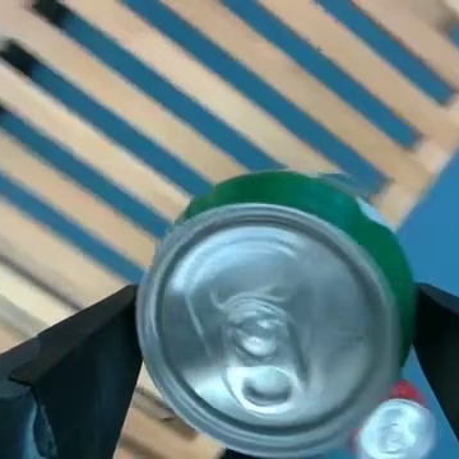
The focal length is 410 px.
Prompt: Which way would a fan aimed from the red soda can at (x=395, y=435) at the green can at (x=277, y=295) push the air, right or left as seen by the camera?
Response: left

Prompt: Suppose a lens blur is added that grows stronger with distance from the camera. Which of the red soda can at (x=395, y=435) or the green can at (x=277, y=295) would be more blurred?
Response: the red soda can

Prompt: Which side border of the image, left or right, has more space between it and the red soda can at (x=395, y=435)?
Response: left

